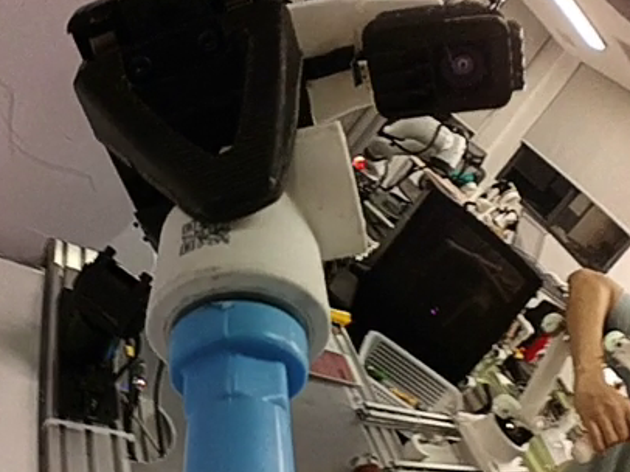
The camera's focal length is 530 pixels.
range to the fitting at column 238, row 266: 9 centimetres.
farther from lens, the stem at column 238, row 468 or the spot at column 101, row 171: The spot at column 101, row 171.
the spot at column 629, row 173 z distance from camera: 436 centimetres.
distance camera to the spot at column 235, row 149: 11 centimetres.
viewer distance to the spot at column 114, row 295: 50 centimetres.
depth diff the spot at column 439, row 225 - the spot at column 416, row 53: 149 centimetres.
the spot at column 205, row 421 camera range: 8 centimetres.
